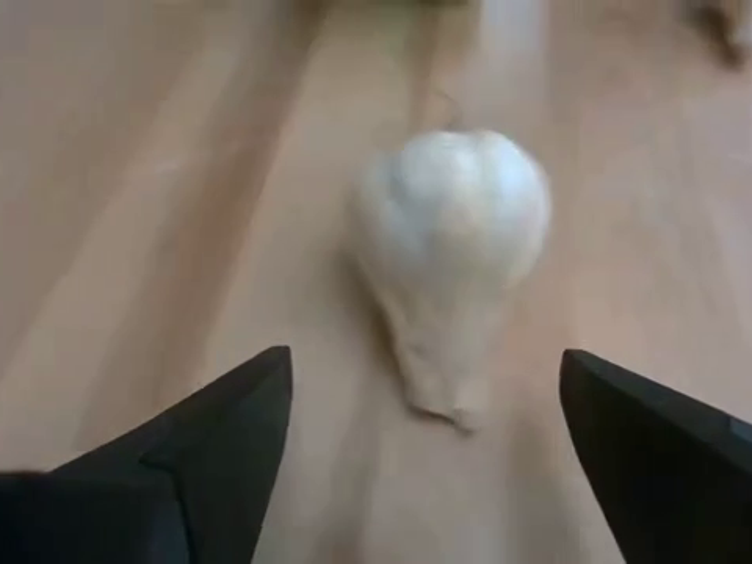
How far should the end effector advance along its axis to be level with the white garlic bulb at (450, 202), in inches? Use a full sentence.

Looking down the gripper's axis, the fingertips are behind the white garlic bulb at (450, 202) by 0.5 in.

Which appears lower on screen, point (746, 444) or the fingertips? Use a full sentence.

In the shot, point (746, 444) appears lower than the fingertips.

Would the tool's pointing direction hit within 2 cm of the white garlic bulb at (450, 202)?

No

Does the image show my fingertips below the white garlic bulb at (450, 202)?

Yes.

